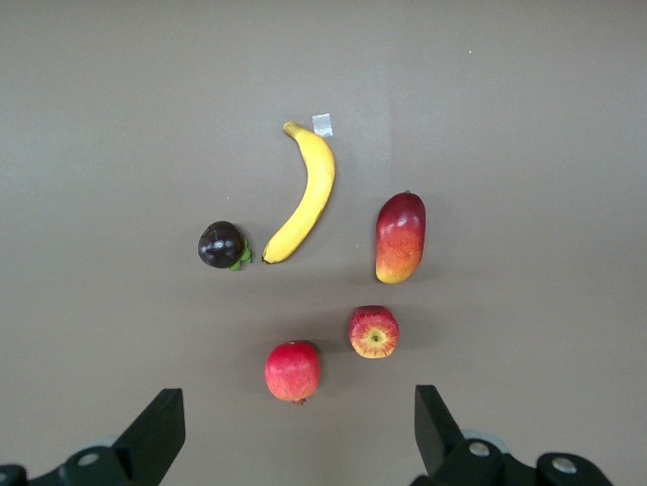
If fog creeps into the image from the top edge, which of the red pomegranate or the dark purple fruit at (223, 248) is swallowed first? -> The dark purple fruit
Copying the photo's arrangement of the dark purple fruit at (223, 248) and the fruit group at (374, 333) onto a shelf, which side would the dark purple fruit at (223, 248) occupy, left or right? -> Left
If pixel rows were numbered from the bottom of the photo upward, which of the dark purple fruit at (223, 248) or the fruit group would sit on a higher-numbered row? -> The dark purple fruit
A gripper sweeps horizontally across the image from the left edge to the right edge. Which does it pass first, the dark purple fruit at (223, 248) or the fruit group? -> The dark purple fruit
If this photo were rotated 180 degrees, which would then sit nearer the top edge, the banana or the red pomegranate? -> The red pomegranate
